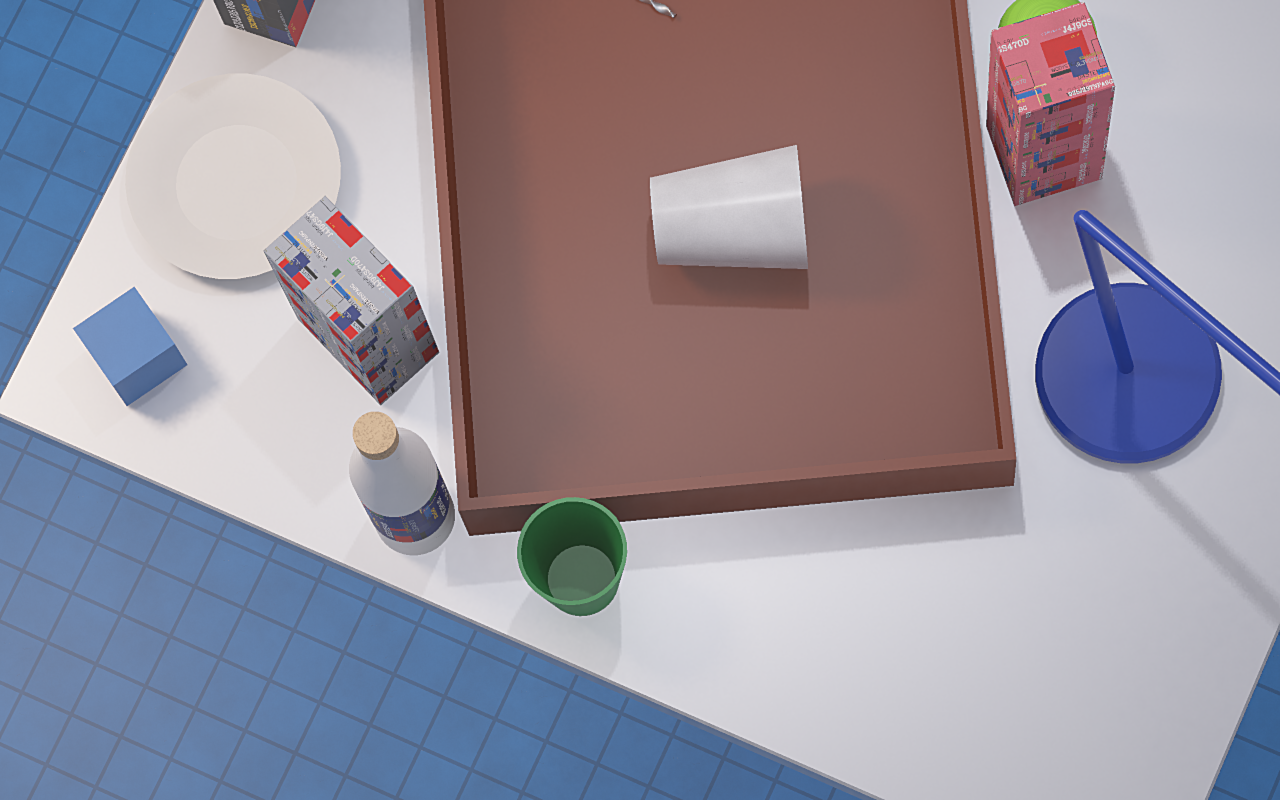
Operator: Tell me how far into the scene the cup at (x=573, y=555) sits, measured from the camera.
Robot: About 10 ft.
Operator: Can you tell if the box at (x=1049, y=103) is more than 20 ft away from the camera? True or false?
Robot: False.
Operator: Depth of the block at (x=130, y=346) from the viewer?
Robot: About 10 ft.
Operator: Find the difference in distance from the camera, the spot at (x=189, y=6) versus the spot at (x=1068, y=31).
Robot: About 4 ft.
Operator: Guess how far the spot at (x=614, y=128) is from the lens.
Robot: About 10 ft.
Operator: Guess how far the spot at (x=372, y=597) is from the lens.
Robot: About 12 ft.
